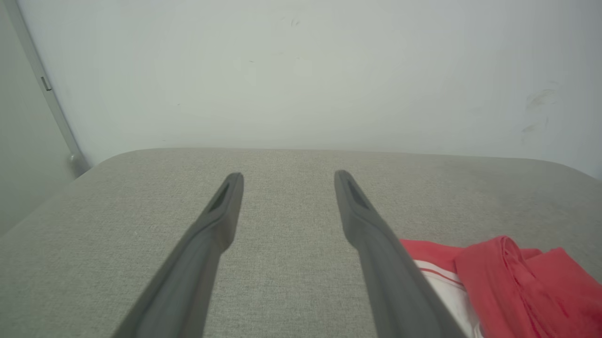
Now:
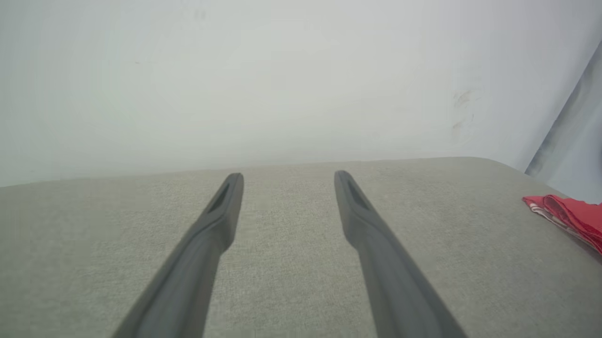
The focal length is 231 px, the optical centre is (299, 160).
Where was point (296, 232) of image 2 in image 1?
[372, 198]
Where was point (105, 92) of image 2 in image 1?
[217, 86]
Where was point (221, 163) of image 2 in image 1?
[296, 149]
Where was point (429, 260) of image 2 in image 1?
[485, 231]
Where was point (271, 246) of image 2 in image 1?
hidden
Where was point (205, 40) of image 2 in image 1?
[296, 45]
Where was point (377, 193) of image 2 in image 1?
[441, 179]
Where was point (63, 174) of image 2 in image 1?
[178, 148]
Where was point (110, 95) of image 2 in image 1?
[220, 88]
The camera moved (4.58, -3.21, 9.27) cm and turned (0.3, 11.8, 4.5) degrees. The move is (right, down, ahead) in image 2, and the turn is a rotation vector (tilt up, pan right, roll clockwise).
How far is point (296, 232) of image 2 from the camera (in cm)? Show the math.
Match in image 1: (372, 198)
Lens distortion: small
Without the rotation = (372, 198) rotated by (-0.3, -11.8, -4.5) degrees = (325, 194)
Disparity in y = 194 − 232 = -38 px
Pixels from centre = 194 − 160 = 34 px
Depth = (focal length × move down − pixels from centre × move ahead) / disparity = (231 × (-3.21) − 34 × 9.27) / (-38) = (-741.51 − 315.18) / (-38) = -1056.69 / (-38) = 27.8 cm
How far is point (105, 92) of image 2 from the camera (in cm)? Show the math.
Match in image 1: (217, 86)
Lens distortion: too large to triangulate
Depth ≈ 45.9 cm
